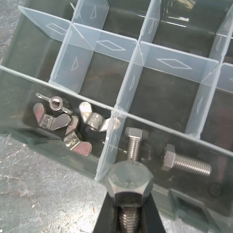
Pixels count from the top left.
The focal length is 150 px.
### Please report the distance between the lens and the spot at (154, 142). Measure in mm. Roughly is fine.
176 mm.

### When you look at this picture and think about how far things are from the camera, which would you say is nearer, the spot at (35, 229) or the spot at (202, 119)?
The spot at (202, 119).

### What depth does the camera see the spot at (0, 3) at (mm)? Roughly is fine.
264 mm.

### Say the depth of the spot at (35, 185). Measure in mm. Roughly is fine.
212 mm.

### What's the depth to the spot at (127, 82) (mm)? Roughly is fine.
139 mm.

### distance camera the spot at (155, 155)
Measure in mm. Roughly is fine.
175 mm.

### Taking depth into account, what's the distance between the spot at (154, 142) and the spot at (0, 3) (mm)? Roughly is fine.
330 mm.

